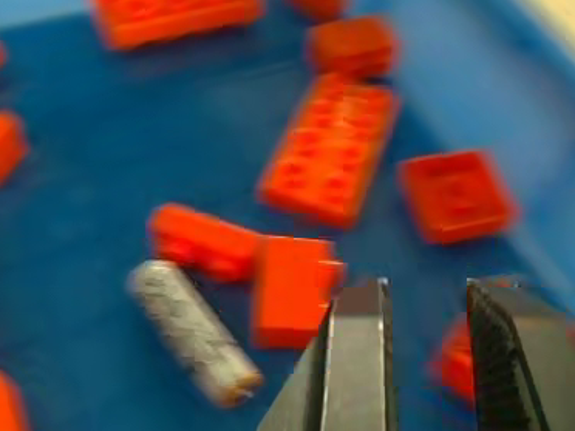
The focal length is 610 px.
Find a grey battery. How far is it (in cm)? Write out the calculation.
Position in the image: (190, 334)
Edge pixels: (140, 263), (243, 399)
Apparent size = sqrt((243 - 140)**2 + (399 - 263)**2) = 171 px
Physical size ~ 5.0 cm
Depth = focal length * physical size / apparent size = 610 * 5.0 / 171 = 17.8 cm
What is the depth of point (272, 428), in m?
0.067
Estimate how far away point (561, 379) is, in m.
0.068
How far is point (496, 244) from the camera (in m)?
0.211
